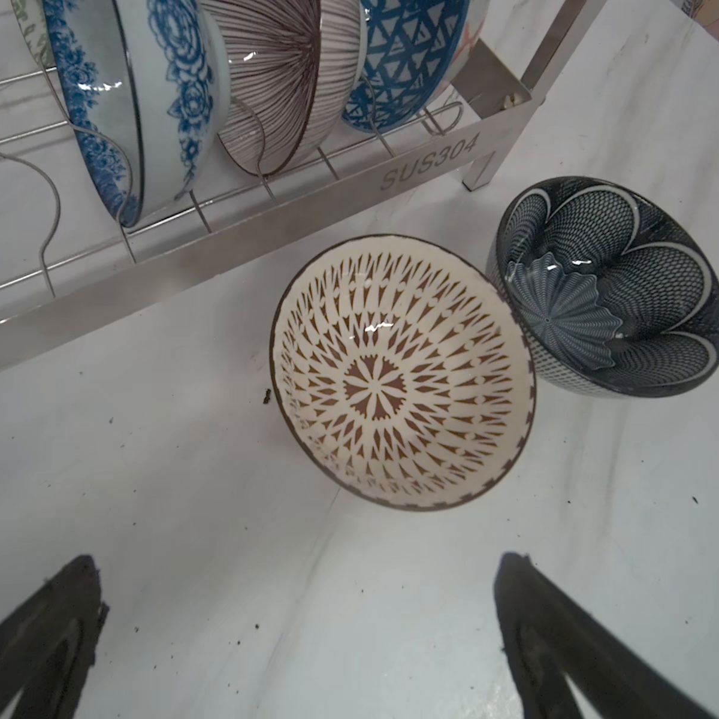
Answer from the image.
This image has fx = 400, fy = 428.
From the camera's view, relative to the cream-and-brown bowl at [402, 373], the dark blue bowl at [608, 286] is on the right.
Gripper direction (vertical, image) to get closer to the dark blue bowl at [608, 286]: up.
